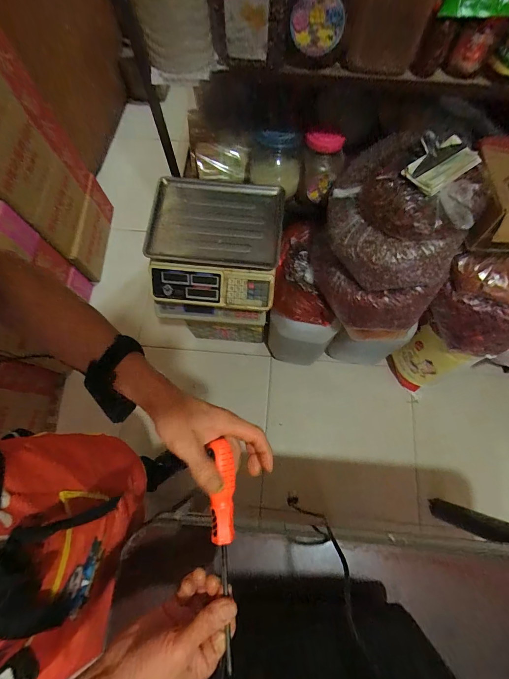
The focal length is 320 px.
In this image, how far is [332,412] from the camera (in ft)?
4.621

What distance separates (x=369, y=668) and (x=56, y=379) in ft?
4.258

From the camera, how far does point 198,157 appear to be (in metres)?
0.967

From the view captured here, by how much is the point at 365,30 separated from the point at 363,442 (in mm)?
1342

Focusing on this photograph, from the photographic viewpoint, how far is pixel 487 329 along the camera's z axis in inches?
33.31

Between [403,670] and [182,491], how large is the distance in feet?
2.923

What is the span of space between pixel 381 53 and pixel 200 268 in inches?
29.48

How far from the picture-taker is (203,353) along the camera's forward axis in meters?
1.397

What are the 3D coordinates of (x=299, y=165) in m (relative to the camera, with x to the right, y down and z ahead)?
(0.137, -0.526, 0.966)

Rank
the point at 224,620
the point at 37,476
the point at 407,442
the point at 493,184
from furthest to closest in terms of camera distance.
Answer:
the point at 407,442, the point at 493,184, the point at 37,476, the point at 224,620

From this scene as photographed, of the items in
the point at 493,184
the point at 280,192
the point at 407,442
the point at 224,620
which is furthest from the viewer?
the point at 407,442

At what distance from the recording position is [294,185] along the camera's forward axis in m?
1.022

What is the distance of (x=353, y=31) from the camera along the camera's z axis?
2.344 ft

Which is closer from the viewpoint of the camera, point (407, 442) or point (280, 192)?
point (280, 192)

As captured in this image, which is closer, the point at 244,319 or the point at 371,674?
the point at 371,674

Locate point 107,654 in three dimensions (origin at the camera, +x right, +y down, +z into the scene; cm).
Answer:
(-14.3, 30.5, 30.9)

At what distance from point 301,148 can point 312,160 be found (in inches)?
2.35

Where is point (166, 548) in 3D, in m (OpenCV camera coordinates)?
(-0.142, 0.338, 0.515)

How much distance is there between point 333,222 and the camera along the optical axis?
2.672ft

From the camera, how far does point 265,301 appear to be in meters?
0.843

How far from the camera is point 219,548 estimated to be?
1.704 ft

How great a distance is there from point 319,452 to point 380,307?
78.0cm

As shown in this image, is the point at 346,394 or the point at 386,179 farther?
the point at 346,394
